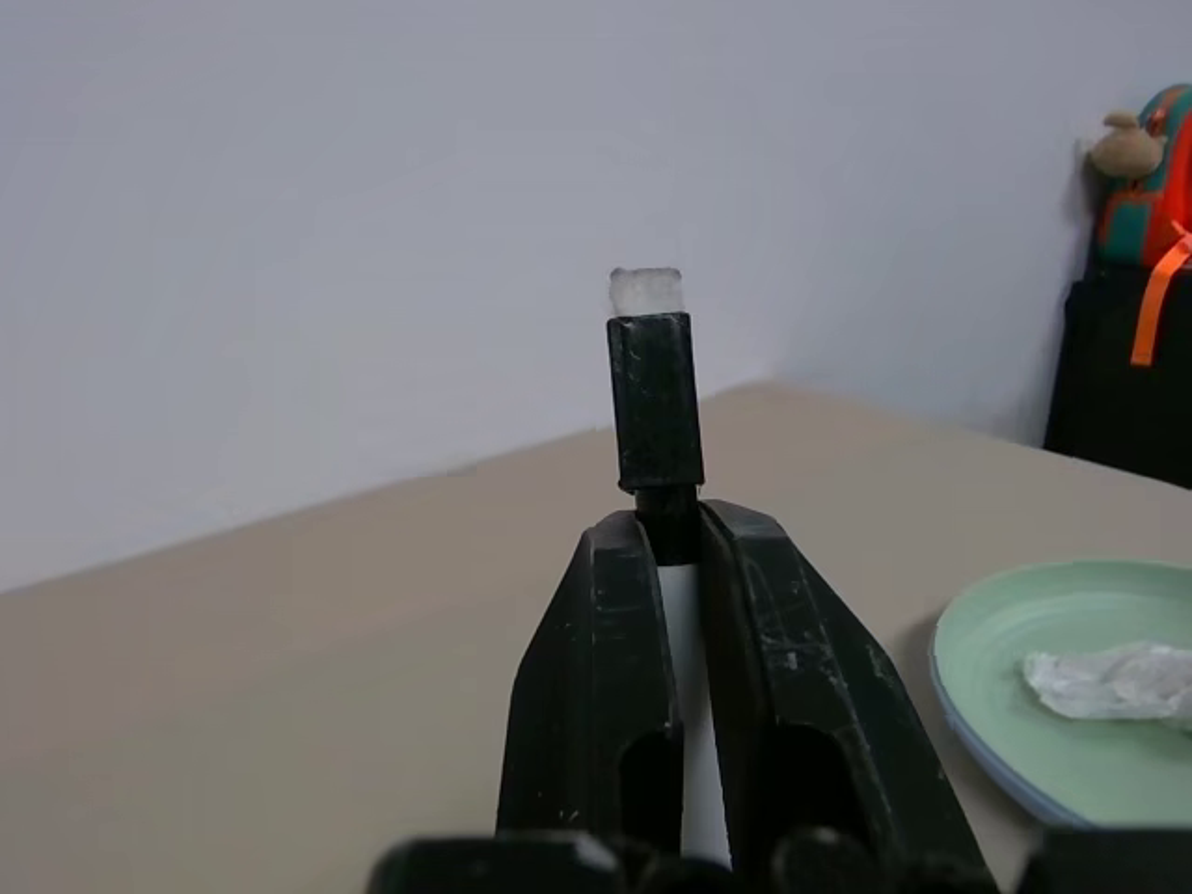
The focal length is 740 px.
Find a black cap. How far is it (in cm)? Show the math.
Position in the image: (656, 401)
Opposite edges: (647, 316), (662, 487)
Apparent size = sqrt((662 - 647)**2 + (487 - 316)**2) = 172 px
Real size ~ 2.3 cm
Distance = focal length * real size / apparent size = 740 * 2.3 / 172 = 9.9 cm
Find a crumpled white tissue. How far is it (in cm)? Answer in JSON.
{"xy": [1114, 680], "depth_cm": 30.6}
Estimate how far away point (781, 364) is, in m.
0.803
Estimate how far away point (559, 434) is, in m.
0.688
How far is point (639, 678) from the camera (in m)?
0.064
